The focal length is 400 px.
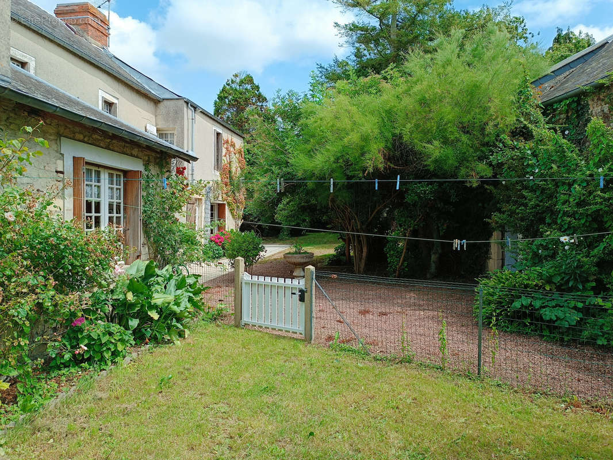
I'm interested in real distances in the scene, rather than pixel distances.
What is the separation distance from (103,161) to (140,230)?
155 cm

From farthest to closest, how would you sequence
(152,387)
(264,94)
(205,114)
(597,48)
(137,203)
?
1. (264,94)
2. (205,114)
3. (597,48)
4. (137,203)
5. (152,387)

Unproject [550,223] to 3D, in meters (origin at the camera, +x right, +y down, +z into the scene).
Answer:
(3.97, -0.10, 6.59)

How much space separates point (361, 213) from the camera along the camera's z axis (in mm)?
11539

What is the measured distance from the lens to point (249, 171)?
51.1 feet

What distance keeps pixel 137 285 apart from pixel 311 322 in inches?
91.9

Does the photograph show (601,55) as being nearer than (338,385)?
No

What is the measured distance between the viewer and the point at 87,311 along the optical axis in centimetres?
461

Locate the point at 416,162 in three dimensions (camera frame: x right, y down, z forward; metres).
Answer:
(2.41, -1.49, 8.88)

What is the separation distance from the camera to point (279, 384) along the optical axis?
412cm

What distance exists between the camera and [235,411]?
359 centimetres

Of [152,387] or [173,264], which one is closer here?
[152,387]

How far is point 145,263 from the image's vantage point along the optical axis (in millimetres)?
5777

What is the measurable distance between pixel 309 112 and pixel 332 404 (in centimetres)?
761

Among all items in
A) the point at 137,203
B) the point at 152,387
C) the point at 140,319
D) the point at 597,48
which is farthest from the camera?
the point at 597,48

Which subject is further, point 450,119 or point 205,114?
point 205,114

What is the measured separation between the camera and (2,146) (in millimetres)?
3436

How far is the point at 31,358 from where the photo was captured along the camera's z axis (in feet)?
14.6

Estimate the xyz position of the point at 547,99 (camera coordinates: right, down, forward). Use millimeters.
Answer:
(4629, -2505, 7766)

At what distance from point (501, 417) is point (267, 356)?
260 centimetres

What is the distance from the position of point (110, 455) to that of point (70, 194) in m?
4.07

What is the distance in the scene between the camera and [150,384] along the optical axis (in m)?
4.07

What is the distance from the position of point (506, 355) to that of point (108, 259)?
4865 millimetres
